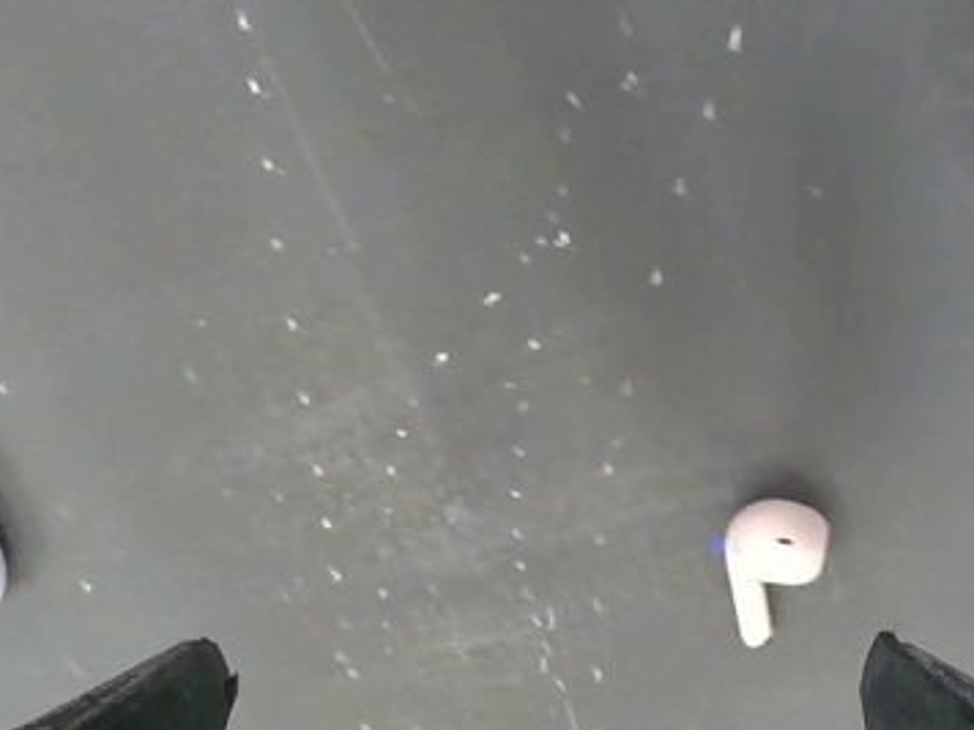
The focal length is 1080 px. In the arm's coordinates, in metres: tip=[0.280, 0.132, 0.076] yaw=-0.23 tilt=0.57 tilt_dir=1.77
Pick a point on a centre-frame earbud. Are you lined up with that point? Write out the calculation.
Centre-frame earbud: at (772, 556)
Spot straight below the gripper: (633, 506)
Gap right in the image ~ 0.028 m
Gap up in the image ~ -0.002 m
Image right, in the arm's axes = (cos(yaw), sin(yaw)) = (cos(-0.23), sin(-0.23)) = (0.974, -0.228)
Image up, in the arm's axes = (-sin(yaw), cos(yaw)) = (0.228, 0.974)
Move = gap right * image right + gap up * image up = 0.028 * (0.974, -0.228) + (-0.002) * (0.228, 0.974) = (0.027, -0.008) m
Goal = tip + move = (0.280, 0.132) + (0.027, -0.008) = (0.307, 0.124) m
Distance to move = sqrt(0.027**2 + (-0.008)**2) = 0.028 m
Lined up (within 0.02 m)? 0.028 >= 0.02, so no
